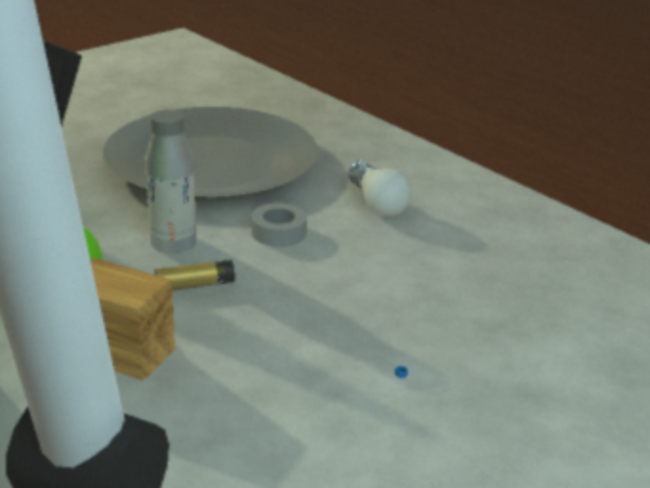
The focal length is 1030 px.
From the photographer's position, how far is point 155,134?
0.935 m

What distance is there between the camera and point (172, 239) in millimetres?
976

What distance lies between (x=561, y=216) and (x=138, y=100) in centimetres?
55.4

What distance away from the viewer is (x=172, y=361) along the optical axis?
0.835 meters

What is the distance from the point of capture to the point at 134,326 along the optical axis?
78.6cm

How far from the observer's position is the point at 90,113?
126.9 centimetres

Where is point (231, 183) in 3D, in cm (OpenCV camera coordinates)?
(-10.0, -6.4, 110.8)

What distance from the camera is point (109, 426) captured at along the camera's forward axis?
1.677 ft

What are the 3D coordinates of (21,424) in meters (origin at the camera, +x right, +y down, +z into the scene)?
(-0.158, 0.094, 0.529)

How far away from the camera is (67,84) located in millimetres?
932

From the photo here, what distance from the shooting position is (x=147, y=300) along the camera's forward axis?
2.583 ft
